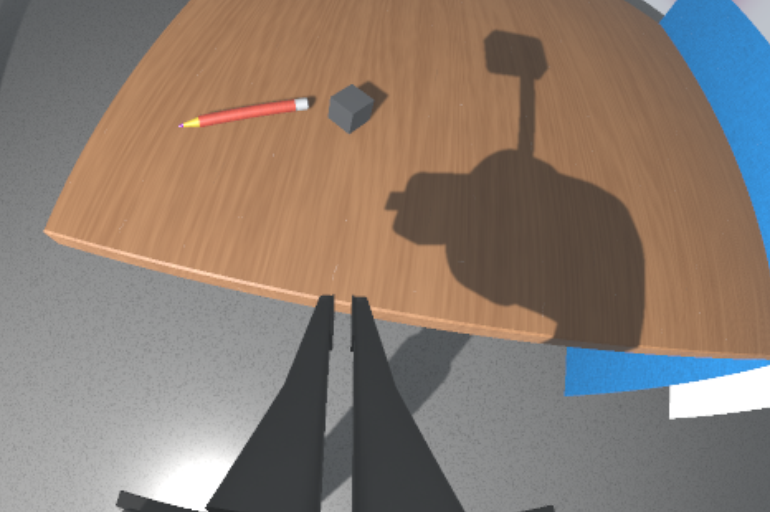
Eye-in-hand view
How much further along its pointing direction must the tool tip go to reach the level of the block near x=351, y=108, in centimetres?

Roughly 19.2 centimetres.

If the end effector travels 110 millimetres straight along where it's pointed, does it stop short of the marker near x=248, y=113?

Yes.

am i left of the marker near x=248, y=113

No.

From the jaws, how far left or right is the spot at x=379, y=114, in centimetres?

2.8 centimetres to the right.

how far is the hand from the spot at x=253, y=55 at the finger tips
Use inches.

Roughly 12.1 inches.

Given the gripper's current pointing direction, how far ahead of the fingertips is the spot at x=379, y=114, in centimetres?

Roughly 22.6 centimetres.

